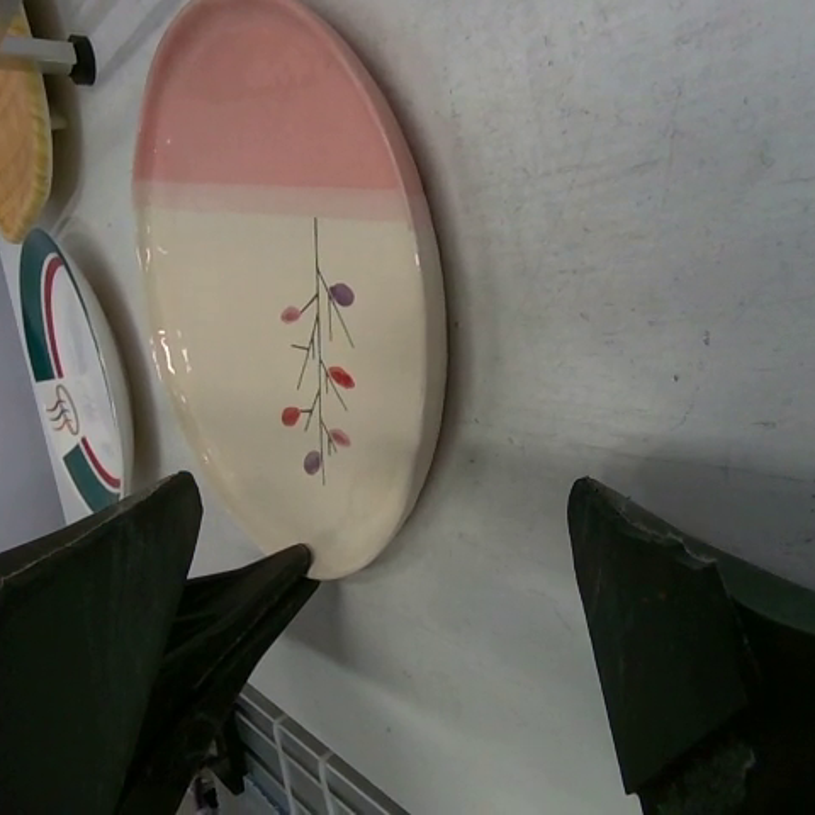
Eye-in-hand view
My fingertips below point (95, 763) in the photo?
No.
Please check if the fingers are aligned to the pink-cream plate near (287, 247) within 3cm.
No.
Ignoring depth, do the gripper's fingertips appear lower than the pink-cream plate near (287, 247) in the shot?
Yes.
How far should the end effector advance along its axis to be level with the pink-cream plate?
11.4cm.
